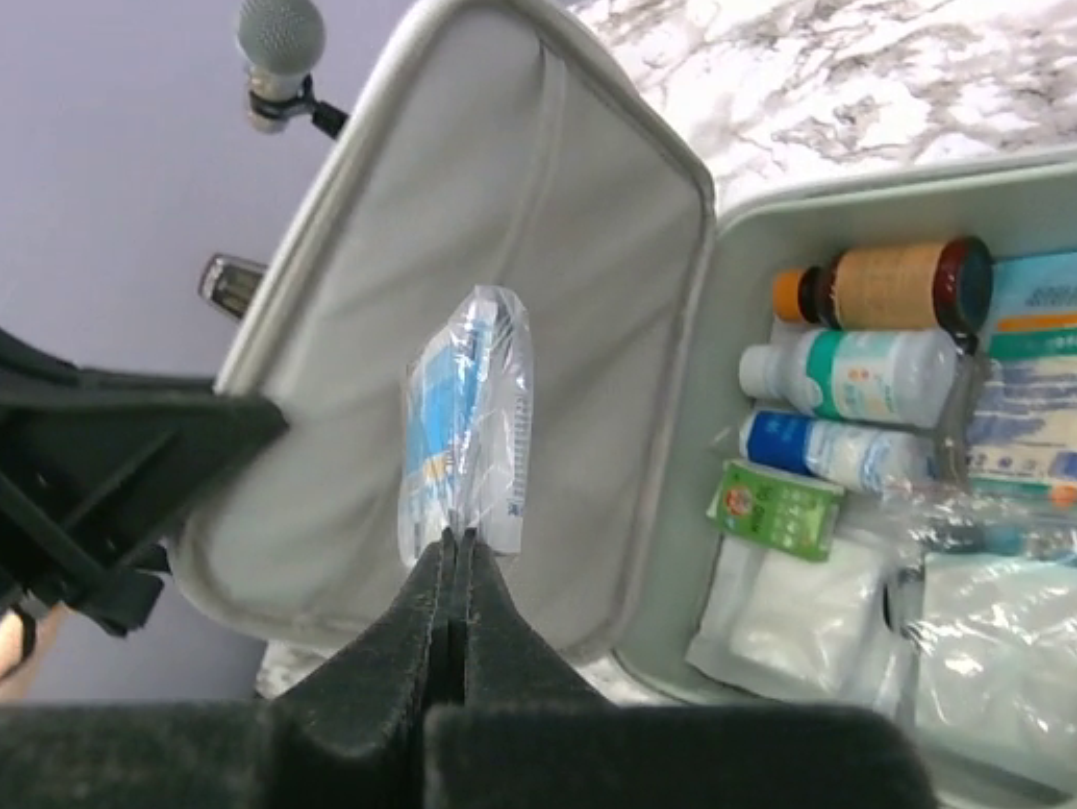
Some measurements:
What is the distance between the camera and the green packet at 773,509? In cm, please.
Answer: 40.6 centimeters
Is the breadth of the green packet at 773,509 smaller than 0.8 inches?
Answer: no
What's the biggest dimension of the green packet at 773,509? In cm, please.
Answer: 6.0 centimeters
